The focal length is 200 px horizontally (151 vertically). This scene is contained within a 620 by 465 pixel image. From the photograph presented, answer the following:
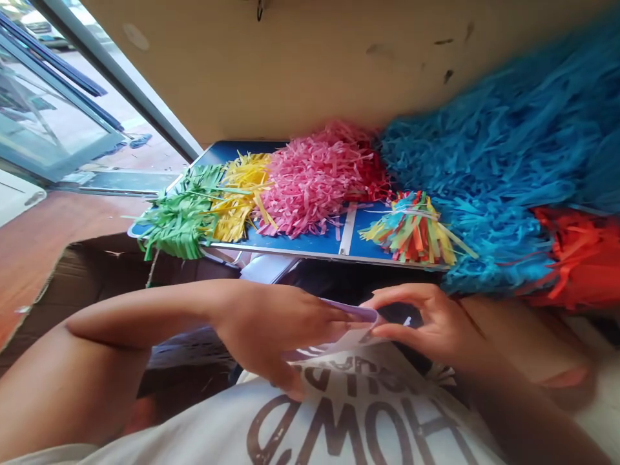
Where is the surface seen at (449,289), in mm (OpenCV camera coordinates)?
(322, 176, 444)

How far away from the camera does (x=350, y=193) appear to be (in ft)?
1.773

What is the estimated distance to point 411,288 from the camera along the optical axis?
185 mm

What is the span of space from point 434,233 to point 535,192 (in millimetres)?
228

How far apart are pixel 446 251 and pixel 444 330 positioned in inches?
10.56

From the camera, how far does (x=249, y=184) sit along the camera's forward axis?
0.590m

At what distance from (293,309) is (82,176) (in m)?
2.277

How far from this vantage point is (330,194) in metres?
0.512

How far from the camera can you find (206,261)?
0.838m

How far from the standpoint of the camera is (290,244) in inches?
19.17

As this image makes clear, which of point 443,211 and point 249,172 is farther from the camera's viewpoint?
point 249,172

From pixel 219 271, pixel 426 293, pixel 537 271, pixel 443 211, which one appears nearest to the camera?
pixel 426 293

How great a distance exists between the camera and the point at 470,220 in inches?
16.42

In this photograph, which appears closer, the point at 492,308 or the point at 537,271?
the point at 537,271

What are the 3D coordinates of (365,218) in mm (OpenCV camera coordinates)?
(140, -46, 502)

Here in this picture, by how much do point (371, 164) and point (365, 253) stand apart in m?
0.330

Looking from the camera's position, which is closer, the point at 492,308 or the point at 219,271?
the point at 492,308

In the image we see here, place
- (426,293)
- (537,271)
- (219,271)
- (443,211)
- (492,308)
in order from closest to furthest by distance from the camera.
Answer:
1. (426,293)
2. (537,271)
3. (443,211)
4. (492,308)
5. (219,271)

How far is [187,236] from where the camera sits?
1.757ft

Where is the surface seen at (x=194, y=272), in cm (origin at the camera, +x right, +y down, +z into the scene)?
(-40.1, 18.5, 74.8)

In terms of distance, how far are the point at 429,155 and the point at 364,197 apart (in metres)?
0.225

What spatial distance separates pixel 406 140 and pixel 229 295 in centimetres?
64.0

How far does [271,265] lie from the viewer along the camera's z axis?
38.37 inches
